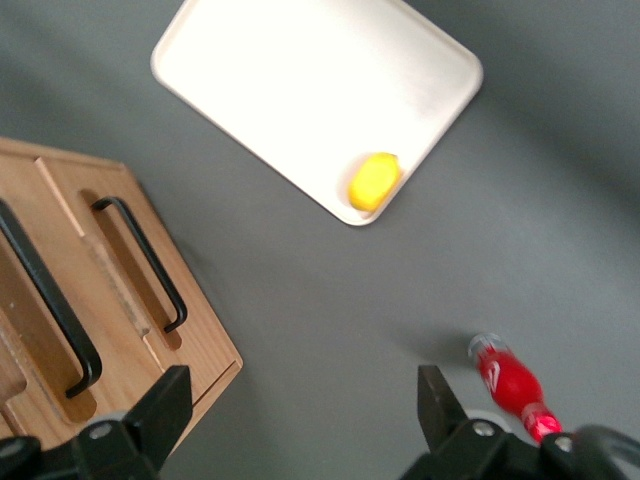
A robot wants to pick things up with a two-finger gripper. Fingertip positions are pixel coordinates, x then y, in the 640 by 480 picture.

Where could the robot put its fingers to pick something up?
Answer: [[352, 167], [395, 198]]

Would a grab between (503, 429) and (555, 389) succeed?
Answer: Yes

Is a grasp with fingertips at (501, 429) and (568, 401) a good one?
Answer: Yes

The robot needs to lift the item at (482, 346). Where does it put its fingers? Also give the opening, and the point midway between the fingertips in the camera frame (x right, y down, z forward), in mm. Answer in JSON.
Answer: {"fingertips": [[498, 429], [564, 390]], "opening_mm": 75, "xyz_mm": [204, 168, 377]}

